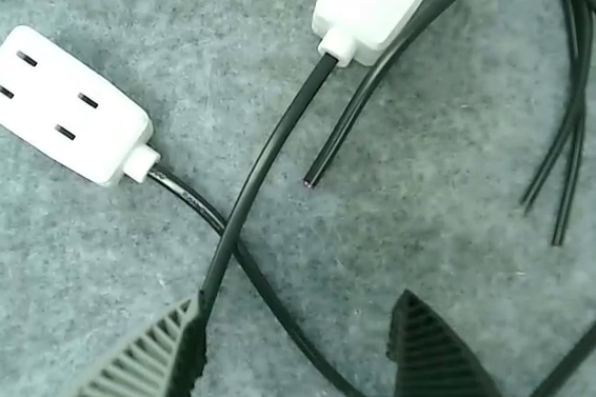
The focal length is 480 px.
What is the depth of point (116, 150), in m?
0.124
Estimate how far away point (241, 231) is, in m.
0.136
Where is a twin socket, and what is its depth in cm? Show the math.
Location: (60, 101)
Edge pixels: (43, 153), (98, 73)
Size in pixels = √((98 − 43)² + (153 − 73)²) = 97 px
True size ≈ 2.5 cm
Depth = focal length × true size ÷ size in pixels = 480 × 2.5 ÷ 97 = 12.4 cm
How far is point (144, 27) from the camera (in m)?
0.139
